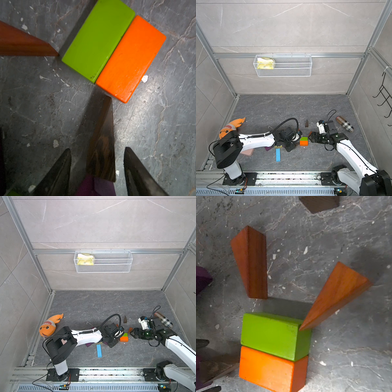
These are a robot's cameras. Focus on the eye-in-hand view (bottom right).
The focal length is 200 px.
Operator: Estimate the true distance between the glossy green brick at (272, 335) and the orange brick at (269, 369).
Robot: approx 3 centimetres
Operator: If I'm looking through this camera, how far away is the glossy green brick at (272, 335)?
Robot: I'd estimate 17 centimetres.
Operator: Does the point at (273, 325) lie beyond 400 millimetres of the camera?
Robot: No
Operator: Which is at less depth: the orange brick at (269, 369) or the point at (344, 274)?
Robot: The point at (344, 274) is the nearer one.
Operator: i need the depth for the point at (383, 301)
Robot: Roughly 16 centimetres.
